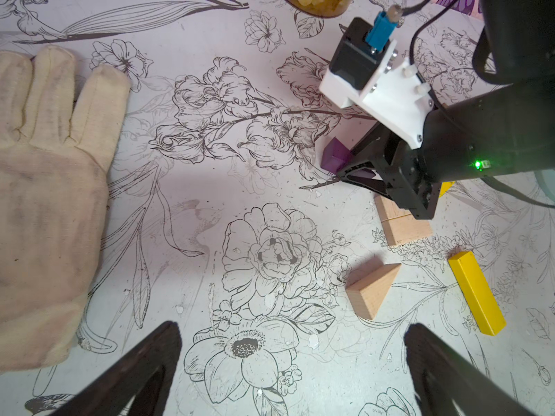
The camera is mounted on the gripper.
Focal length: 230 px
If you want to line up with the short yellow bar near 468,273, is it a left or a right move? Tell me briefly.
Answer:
Confirmed: right.
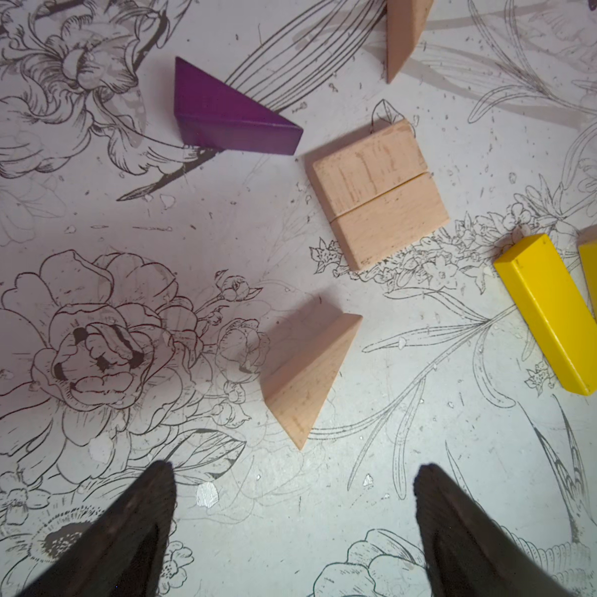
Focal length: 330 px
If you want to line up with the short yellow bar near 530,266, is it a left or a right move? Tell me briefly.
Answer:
Confirmed: right.
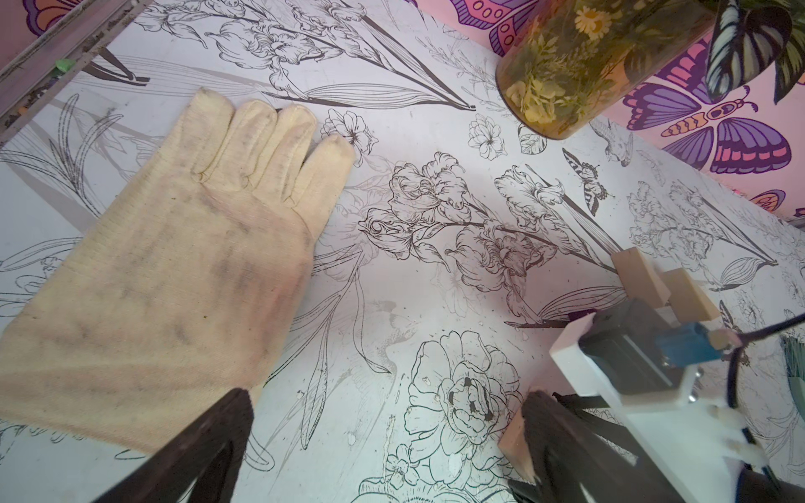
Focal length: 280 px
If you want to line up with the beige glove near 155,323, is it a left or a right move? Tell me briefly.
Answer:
Confirmed: left.
